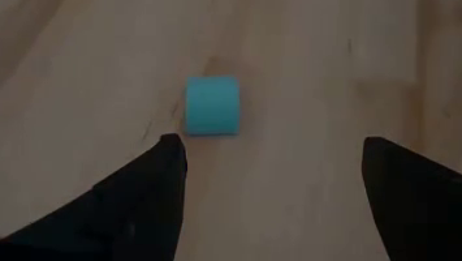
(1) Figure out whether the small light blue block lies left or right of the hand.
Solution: Pretty sure it's left.
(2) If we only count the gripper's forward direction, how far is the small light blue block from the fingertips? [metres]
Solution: It's 0.119 metres.
